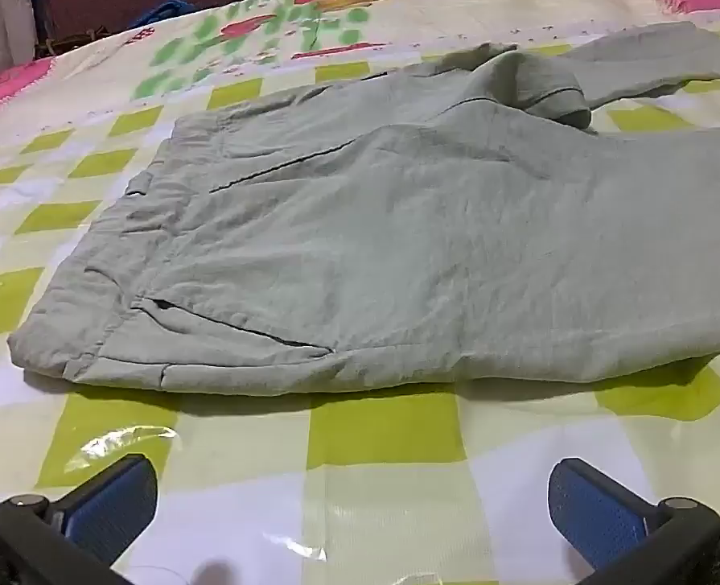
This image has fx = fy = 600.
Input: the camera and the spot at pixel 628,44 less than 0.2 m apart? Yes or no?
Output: No
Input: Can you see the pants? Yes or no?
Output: Yes
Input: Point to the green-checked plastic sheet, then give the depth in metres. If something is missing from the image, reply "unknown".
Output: 388,431, 0.206 m
